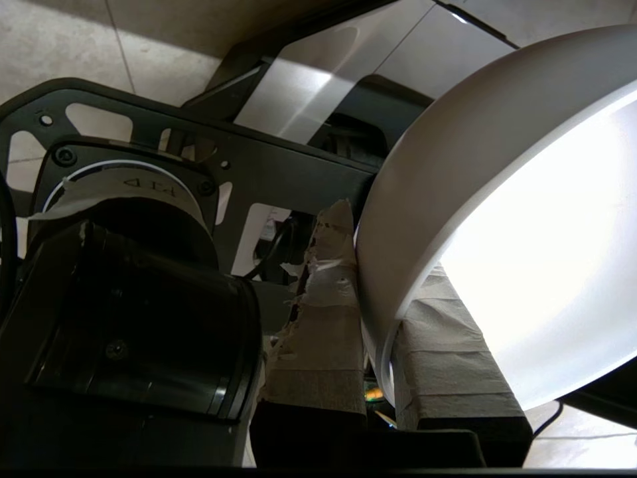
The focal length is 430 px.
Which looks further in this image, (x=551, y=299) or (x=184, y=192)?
(x=184, y=192)

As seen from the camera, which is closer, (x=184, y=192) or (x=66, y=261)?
(x=66, y=261)

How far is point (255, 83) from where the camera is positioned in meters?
0.482

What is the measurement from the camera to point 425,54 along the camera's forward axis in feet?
1.568

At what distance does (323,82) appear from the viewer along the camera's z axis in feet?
1.555

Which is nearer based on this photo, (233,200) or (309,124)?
(233,200)

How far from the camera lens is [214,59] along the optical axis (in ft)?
2.186

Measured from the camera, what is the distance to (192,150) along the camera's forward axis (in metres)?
0.290

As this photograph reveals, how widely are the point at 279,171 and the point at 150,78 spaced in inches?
18.38

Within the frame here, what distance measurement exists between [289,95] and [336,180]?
197 mm

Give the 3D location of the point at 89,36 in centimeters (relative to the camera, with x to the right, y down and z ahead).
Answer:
(-31.9, -28.3, 61.2)

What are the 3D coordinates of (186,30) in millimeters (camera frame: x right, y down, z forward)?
(-190, -302, 633)

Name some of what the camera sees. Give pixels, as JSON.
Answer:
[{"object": "dish", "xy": [503, 133]}]

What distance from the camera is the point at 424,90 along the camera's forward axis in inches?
19.89

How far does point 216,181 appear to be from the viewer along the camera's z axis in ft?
0.933

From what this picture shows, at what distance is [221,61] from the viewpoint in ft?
2.199

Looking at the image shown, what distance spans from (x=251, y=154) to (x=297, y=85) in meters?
0.210

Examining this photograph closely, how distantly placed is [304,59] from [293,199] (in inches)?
8.46
